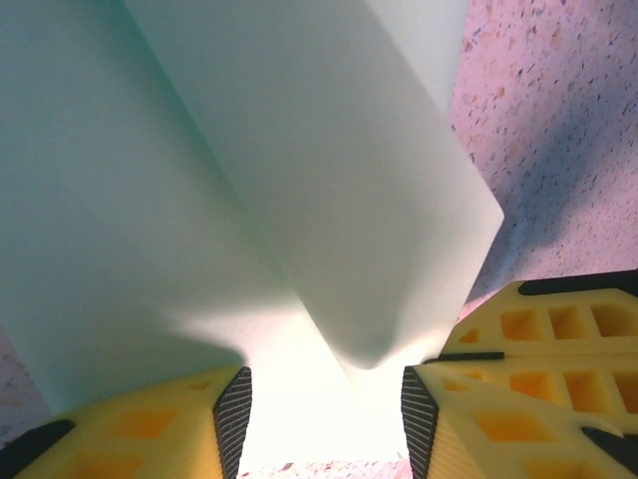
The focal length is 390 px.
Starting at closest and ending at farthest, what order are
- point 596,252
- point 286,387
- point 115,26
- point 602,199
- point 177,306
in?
point 115,26
point 177,306
point 286,387
point 602,199
point 596,252

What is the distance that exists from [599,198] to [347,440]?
174mm

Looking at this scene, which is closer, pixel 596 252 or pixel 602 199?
pixel 602 199

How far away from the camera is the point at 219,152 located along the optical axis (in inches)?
2.59

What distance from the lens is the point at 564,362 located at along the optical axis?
3.99 inches

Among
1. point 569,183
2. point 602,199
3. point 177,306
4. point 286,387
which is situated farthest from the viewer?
point 602,199

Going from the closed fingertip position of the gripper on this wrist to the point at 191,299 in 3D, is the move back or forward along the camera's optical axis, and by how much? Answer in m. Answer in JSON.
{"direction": "back", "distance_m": 0.018}

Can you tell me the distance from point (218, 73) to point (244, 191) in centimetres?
2.1

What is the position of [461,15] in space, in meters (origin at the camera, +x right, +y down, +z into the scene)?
(0.032, -0.050, 0.086)

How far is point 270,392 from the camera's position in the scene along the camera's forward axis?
0.334 feet

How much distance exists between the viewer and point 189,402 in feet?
0.226

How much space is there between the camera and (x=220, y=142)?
0.213 ft

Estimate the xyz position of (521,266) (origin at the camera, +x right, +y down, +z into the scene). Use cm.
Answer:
(9.1, 1.3, 17.3)

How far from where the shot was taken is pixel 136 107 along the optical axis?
55 millimetres

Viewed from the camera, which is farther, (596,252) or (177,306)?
(596,252)

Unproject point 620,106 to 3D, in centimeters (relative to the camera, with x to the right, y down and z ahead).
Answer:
(12.8, -5.6, 16.3)

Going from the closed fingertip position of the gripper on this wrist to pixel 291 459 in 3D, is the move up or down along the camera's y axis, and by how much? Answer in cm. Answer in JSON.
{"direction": "down", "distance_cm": 3.6}

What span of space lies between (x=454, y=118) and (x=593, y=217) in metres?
0.156

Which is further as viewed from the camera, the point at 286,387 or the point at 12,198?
the point at 286,387

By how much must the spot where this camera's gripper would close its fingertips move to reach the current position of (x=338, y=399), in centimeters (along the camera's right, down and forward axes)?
(0.5, 1.7, 3.1)

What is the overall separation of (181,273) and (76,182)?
24 millimetres

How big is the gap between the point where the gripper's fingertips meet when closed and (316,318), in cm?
1.5

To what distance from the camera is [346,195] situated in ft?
0.255

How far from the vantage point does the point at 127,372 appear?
0.240 feet

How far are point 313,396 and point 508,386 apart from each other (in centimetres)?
5.4

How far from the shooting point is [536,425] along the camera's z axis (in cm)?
6.3
